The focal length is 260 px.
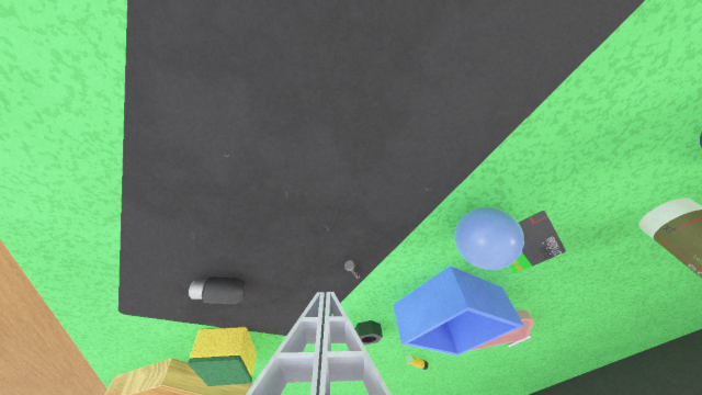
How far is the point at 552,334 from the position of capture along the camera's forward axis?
1.425 feet

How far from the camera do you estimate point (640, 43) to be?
0.476 feet

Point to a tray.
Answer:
(449,303)

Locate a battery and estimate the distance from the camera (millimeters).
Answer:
[417, 362], 438 millimeters

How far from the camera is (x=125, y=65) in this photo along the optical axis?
13.1cm

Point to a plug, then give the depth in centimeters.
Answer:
(218,290), 23.8 centimeters

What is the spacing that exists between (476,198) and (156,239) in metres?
0.262

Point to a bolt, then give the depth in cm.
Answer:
[350, 267], 24.7 cm

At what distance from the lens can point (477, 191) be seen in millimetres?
208

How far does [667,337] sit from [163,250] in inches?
32.91

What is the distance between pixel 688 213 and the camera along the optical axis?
0.224 metres

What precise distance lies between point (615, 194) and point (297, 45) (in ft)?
0.915

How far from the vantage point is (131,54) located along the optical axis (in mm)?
128

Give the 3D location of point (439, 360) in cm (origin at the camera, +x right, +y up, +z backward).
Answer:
(15.9, -29.4, -47.5)

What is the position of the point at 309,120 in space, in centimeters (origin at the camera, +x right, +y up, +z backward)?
(-2.5, 4.6, -15.8)

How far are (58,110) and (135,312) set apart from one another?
232 millimetres

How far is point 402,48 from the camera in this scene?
137mm

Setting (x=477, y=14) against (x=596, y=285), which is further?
(x=596, y=285)

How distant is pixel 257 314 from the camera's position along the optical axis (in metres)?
0.308

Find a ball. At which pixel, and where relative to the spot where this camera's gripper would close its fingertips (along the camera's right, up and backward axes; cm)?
(489, 238), offset (11.0, 2.1, -6.0)

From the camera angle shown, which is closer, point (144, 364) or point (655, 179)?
point (655, 179)

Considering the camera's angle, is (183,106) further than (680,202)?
No

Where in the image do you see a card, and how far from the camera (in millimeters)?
(538, 241), 258 millimeters
